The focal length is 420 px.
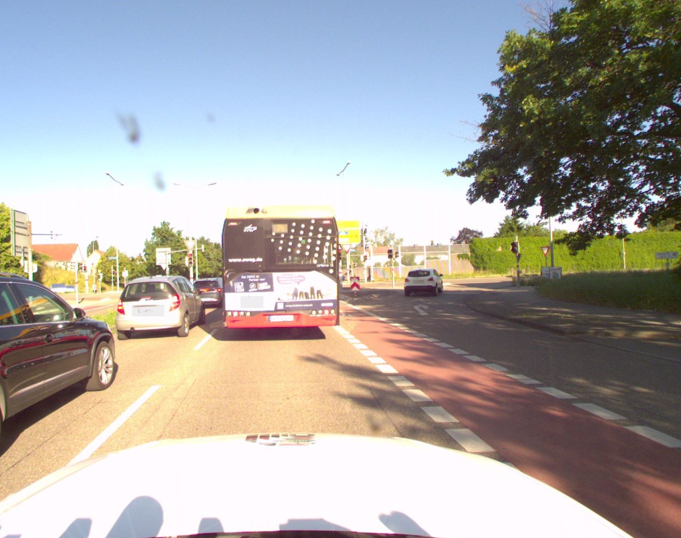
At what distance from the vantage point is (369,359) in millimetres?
7496

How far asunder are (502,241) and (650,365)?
215 feet

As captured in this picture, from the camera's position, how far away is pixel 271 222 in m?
9.08

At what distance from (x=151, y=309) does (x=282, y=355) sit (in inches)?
164

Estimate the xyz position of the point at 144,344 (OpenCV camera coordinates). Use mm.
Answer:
(-4606, 1739, 9345)

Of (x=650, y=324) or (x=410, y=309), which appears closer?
(x=650, y=324)

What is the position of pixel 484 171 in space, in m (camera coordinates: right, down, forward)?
(4.06, -2.80, 13.30)

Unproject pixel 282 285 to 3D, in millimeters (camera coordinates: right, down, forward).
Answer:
(-1364, 372, 9560)

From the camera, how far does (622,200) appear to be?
16920mm

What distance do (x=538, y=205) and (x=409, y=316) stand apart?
339 inches

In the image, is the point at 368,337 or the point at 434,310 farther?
the point at 434,310

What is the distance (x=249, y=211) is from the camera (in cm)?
916

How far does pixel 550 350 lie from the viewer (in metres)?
8.87

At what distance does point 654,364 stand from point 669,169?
24.0ft

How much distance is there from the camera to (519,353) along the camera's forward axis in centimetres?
843

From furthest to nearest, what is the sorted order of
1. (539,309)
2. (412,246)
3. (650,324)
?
(412,246)
(539,309)
(650,324)

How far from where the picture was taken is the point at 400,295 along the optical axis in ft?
87.0

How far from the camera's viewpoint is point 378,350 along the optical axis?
329 inches

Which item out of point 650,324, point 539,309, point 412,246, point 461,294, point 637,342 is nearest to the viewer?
point 637,342

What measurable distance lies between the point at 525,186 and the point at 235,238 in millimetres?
10963

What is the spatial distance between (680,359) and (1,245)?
6475 centimetres

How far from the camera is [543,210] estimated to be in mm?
19076

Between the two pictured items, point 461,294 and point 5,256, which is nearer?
point 461,294
